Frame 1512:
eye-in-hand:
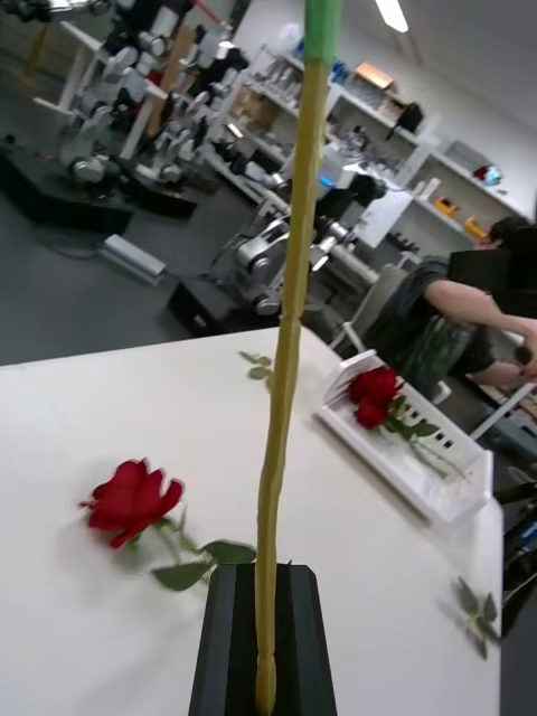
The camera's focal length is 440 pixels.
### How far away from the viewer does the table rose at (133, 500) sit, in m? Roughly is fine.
0.4 meters

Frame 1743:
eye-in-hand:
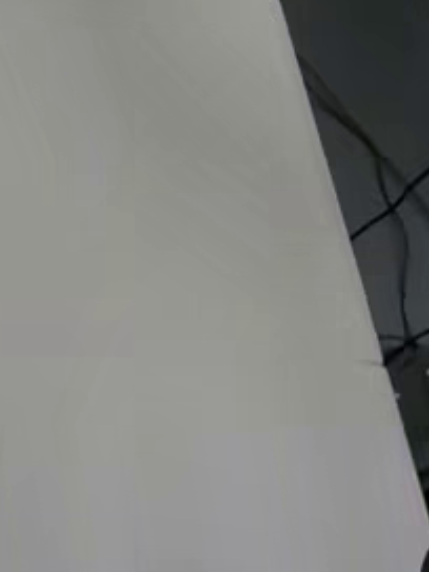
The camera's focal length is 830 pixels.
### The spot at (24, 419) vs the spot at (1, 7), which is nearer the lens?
the spot at (24, 419)

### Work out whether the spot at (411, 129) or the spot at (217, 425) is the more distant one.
the spot at (411, 129)

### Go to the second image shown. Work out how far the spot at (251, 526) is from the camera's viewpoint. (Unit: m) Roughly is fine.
0.4 meters

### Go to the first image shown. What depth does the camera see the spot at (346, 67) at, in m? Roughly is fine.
5.5 meters

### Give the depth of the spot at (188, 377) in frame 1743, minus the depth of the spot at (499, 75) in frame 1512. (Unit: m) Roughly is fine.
-4.2 meters

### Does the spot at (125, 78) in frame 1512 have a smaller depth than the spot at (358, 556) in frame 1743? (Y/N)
N

